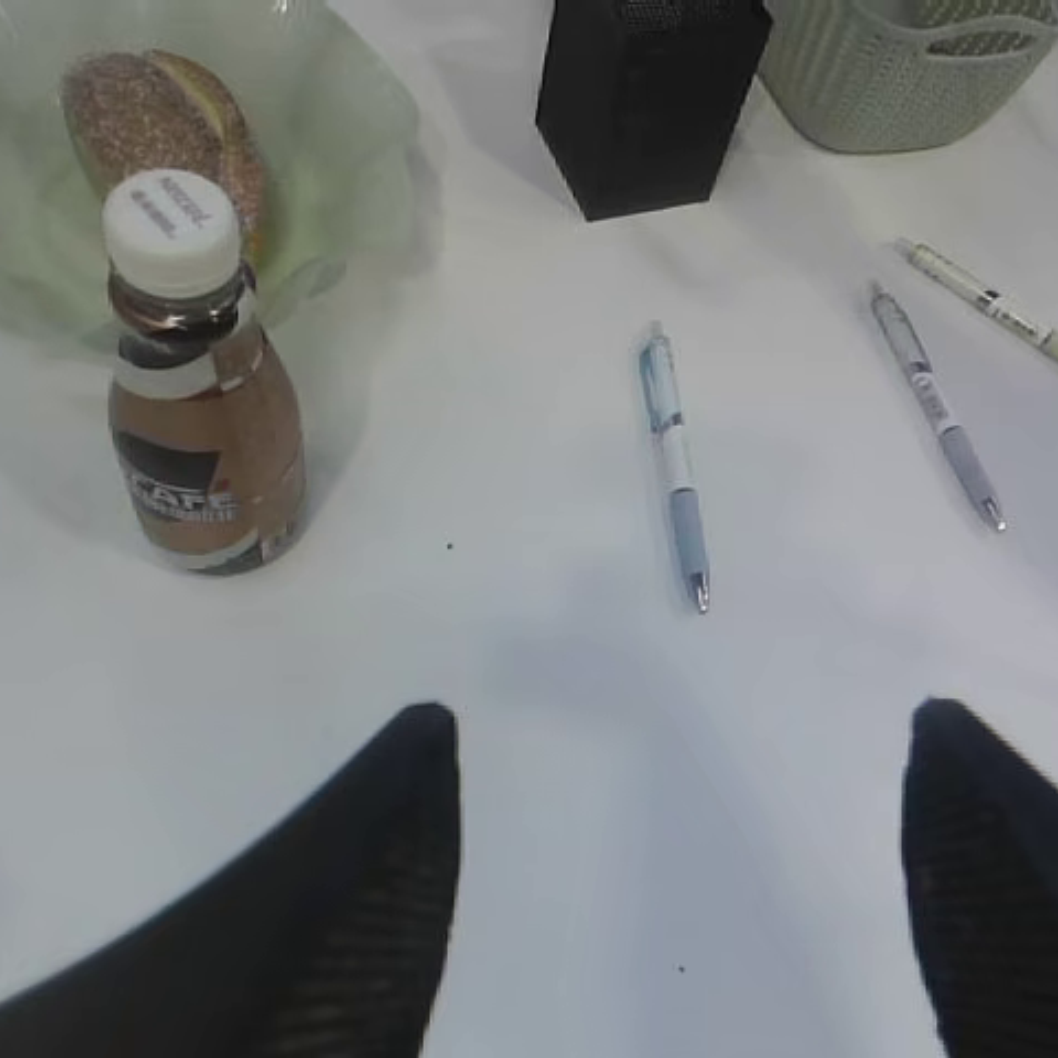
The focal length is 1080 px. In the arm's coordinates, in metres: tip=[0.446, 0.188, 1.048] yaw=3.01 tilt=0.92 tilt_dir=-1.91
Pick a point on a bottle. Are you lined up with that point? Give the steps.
Bottle: at (206, 417)
Going straight down, the gripper lands at: (442, 1003)
Error right in the image ≈ -0.096 m
Error up in the image ≈ 0.149 m
Image right, in the arm's axes = (cos(yaw), sin(yaw)) = (cos(3.01), sin(3.01)) = (-0.991, 0.131)
Image up, in the arm's axes = (-sin(yaw), cos(yaw)) = (-0.131, -0.991)
Move = error right × image right + error up × image up = -0.096 × (-0.991, 0.131) + 0.149 × (-0.131, -0.991) = (0.076, -0.160) m
Target = tip + move = (0.446, 0.188) + (0.076, -0.160) = (0.522, 0.028) m
Distance to move = √(0.076² + (-0.160)²) = 0.177 m
Lined up (within 0.02 m)? 0.177 ≥ 0.02, so no
